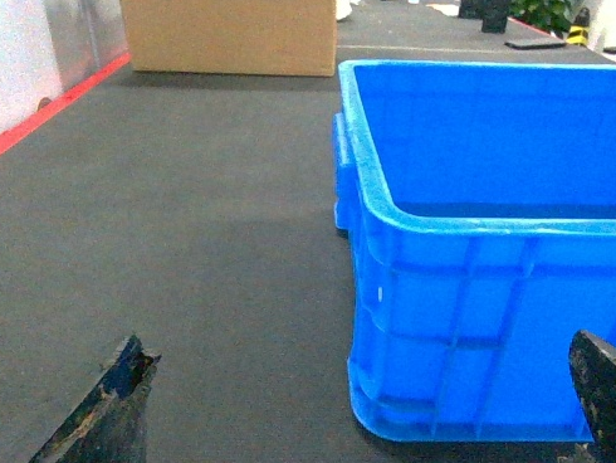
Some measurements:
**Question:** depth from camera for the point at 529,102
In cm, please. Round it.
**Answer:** 52 centimetres

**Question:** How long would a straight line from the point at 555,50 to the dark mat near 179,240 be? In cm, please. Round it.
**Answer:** 136 centimetres

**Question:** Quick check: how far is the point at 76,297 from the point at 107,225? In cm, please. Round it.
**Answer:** 13 centimetres

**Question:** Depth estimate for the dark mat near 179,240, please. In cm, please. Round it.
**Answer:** 54 centimetres

